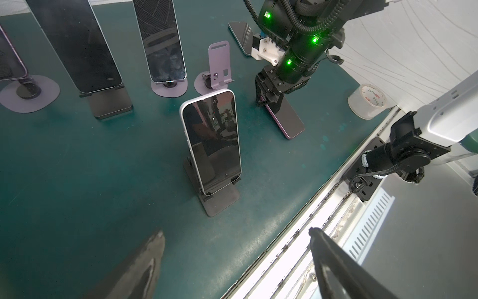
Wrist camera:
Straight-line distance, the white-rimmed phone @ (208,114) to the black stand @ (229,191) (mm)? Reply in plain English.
It comes to 170 mm.

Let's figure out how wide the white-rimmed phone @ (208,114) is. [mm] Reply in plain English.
Approximately 71 mm.

